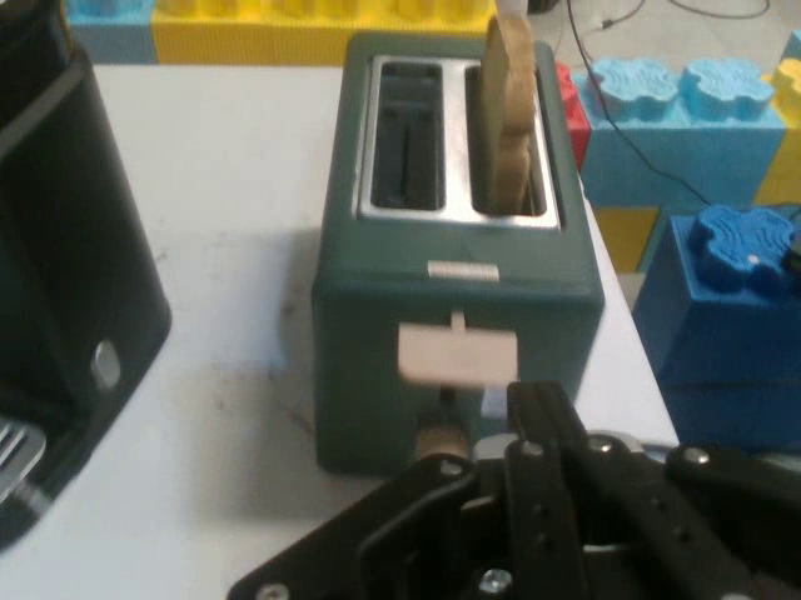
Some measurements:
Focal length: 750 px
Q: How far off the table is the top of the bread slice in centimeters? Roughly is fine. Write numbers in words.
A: twenty-one centimetres
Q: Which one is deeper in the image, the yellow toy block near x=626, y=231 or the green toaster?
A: the yellow toy block
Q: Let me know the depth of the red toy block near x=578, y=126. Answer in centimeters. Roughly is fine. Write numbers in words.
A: one hundred eleven centimetres
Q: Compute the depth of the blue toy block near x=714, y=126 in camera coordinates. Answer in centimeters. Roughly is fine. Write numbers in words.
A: one hundred twelve centimetres
